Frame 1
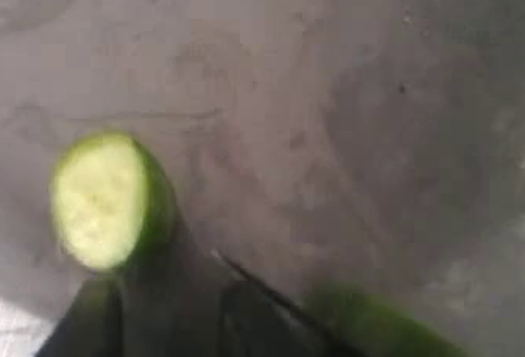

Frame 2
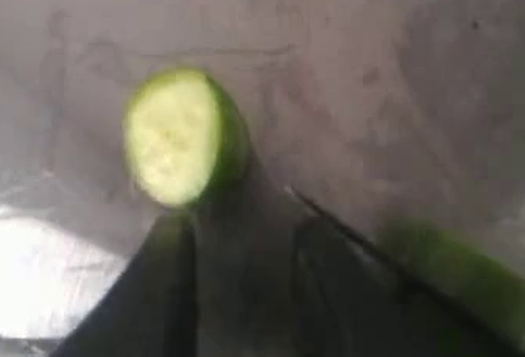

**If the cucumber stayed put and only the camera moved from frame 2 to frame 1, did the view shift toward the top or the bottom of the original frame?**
the top

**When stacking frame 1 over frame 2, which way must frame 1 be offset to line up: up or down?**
up

